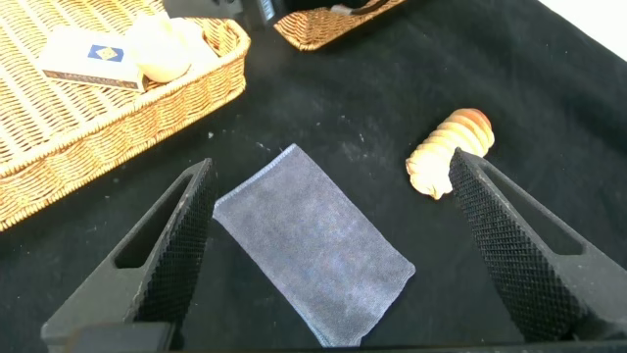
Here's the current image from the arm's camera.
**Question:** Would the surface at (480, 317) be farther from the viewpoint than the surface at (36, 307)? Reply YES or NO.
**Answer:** YES.

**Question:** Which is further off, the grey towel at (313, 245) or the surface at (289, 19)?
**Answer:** The surface at (289, 19).

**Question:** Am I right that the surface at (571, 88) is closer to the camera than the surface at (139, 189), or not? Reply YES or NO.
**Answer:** NO.

